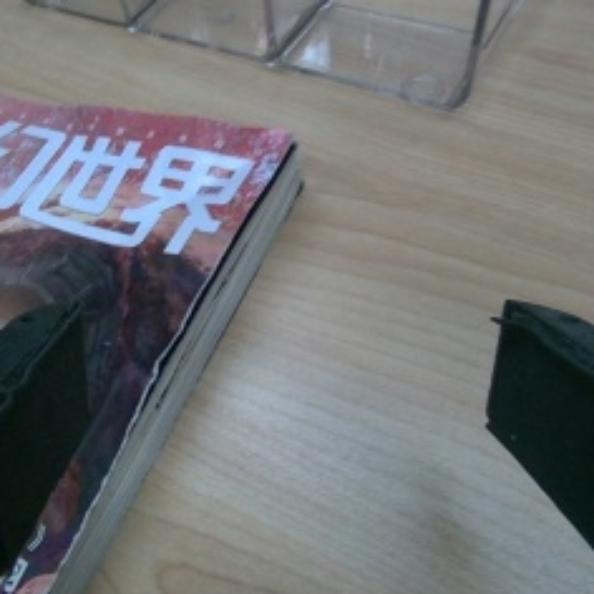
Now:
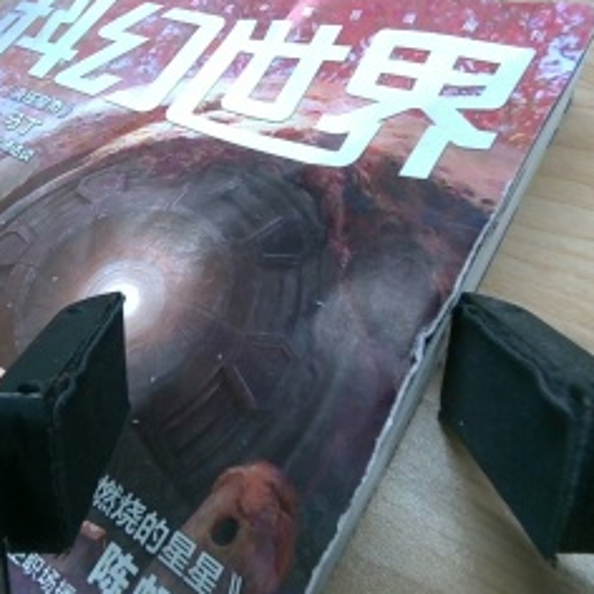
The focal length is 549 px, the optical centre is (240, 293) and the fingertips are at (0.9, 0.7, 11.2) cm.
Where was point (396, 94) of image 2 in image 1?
[171, 193]
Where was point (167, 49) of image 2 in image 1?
[23, 159]
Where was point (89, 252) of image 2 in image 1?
out of view
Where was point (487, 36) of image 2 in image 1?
[228, 151]
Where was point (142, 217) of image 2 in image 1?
out of view
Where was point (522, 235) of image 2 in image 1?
[263, 285]
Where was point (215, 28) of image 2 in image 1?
[58, 142]
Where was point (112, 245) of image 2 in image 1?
out of view
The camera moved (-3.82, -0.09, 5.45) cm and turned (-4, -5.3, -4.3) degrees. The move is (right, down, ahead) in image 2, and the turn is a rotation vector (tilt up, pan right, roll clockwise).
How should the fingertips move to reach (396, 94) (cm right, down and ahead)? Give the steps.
Same point in image 1: (171, 193)
Lens distortion: small
Without the rotation = (171, 193) rotated by (4, 5.3, 4.3) degrees = (231, 151)
Disparity in x = 231 - 396 = -165 px
Pixels from centre = 231 - 240 = -9 px
Depth = (focal length * move right - pixels from centre * move ahead) / disparity = (549 * (-3.82) - (-9) * 5.45) / (-165) = (-2097.18 - (-49.05)) / (-165) = -2048.13 / (-165) = 12.4 cm
Right of the camera = (x - centre x) * depth / focal length = (396 - 240) * 12.4 / 549 = 3.5 cm
Down from the camera = (y - centre y) * depth / focal length = (94 - 293) * 12.4 / 549 = -4.5 cm
From the fingertips = (right, down, depth) - fingertips = (3.5, -4.5, 12.4) - (0.9, 0.7, 11.2) = (2.6, -5.2, 1.2) cm
Would closing now pinch that exact spot? no
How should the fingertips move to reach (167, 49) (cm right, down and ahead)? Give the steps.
Same point in image 1: (23, 159)
Lens distortion: small
Without the rotation = (23, 159) rotated by (4, 5.3, 4.3) degrees = (88, 108)
Disparity in x = 88 - 167 = -79 px
Pixels from centre = 88 - 240 = -152 px
Depth = (focal length * move right - pixels from centre * move ahead) / disparity = (549 * (-3.82) - (-152) * 5.45) / (-79) = (-2097.18 - (-828.4)) / (-79) = -1268.78 / (-79) = 16.1 cm
Right of the camera = (x - centre x) * depth / focal length = (167 - 240) * 16.1 / 549 = -2.1 cm
Down from the camera = (y - centre y) * depth / focal length = (49 - 293) * 16.1 / 549 = -7.2 cm
From the fingertips = (right, down, depth) - fingertips = (-2.1, -7.2, 16.1) - (0.9, 0.7, 11.2) = (-3.0, -7.9, 4.9) cm
Would closing now pinch that exact spot? no
